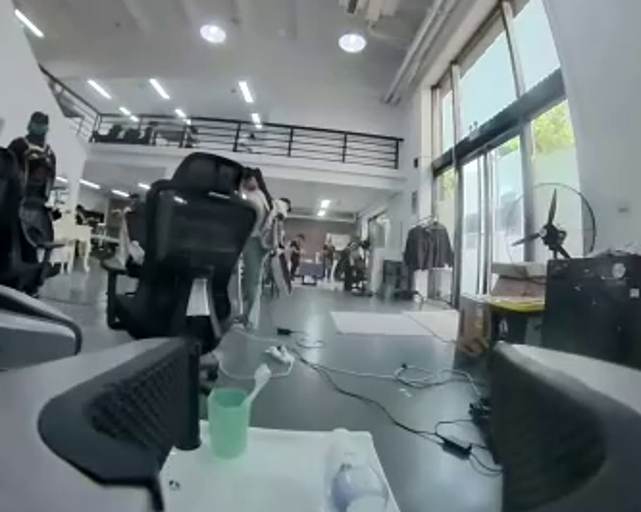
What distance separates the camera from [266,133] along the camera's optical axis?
268.30 inches

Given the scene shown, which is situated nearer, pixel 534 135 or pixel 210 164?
pixel 210 164

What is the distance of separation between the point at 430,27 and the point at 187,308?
19.308 feet

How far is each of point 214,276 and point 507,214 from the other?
3.475 metres

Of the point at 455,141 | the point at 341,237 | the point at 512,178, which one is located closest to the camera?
the point at 512,178

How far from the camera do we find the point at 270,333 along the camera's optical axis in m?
2.905

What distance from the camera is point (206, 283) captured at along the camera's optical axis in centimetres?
128.0

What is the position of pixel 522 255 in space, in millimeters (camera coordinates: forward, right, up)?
(3167, 2468, -59)

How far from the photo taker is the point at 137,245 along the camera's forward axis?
10.261 feet

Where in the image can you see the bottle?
[358,487]

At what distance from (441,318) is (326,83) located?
6.101 meters

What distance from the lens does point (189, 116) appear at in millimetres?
7219

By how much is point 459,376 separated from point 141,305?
7.032 ft

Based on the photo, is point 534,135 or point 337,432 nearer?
point 337,432

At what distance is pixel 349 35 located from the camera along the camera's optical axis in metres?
4.973

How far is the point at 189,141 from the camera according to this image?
6.964 meters

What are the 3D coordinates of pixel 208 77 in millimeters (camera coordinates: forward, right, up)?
(6246, -2882, 4384)

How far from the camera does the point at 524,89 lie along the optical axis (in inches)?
112.45
